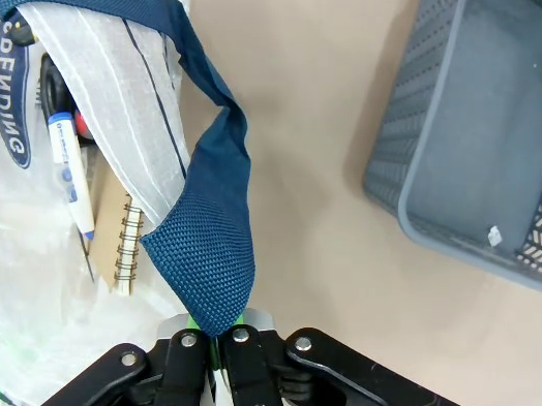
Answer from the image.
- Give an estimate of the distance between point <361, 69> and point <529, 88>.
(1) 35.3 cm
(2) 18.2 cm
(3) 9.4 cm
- 2
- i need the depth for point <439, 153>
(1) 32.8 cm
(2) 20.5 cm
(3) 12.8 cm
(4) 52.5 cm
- 1
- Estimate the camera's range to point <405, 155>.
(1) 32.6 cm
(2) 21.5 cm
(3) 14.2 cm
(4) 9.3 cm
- 2
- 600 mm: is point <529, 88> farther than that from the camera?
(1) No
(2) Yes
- 1
